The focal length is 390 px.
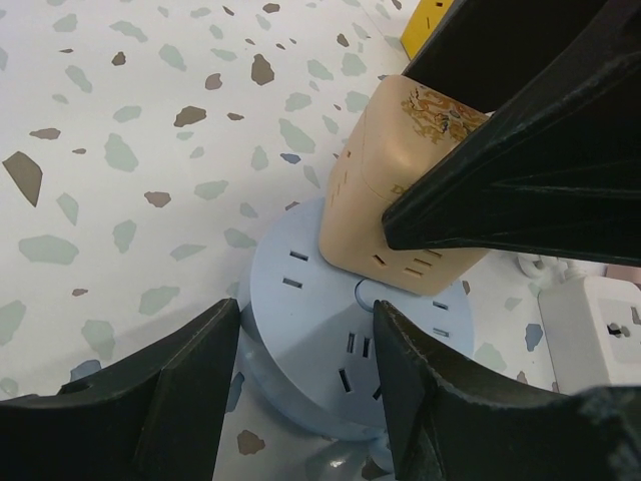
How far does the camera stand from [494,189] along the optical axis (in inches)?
4.00

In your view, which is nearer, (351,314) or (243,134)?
(351,314)

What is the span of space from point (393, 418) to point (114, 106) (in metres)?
0.189

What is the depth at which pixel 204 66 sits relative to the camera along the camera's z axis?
0.725 feet

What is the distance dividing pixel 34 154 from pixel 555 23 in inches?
8.39

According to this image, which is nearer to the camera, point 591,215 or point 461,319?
point 591,215

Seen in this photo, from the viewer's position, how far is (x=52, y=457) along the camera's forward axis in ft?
0.164

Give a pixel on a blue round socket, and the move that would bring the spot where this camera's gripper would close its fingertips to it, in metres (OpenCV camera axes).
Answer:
[341,341], offset (0.013, 0.012, -0.004)

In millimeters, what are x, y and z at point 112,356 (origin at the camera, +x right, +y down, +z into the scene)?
(-82, 43, 148)

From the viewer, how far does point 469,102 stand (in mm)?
158

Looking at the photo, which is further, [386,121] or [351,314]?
[351,314]

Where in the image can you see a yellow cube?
(426,25)

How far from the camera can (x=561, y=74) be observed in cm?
8.0

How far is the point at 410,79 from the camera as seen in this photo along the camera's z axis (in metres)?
0.143

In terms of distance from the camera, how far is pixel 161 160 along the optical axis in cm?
18.8

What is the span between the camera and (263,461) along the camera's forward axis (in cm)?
15.2

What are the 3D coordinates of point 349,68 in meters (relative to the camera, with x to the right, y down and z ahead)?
(0.015, -0.118, 0.263)

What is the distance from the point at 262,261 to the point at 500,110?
9.7 centimetres
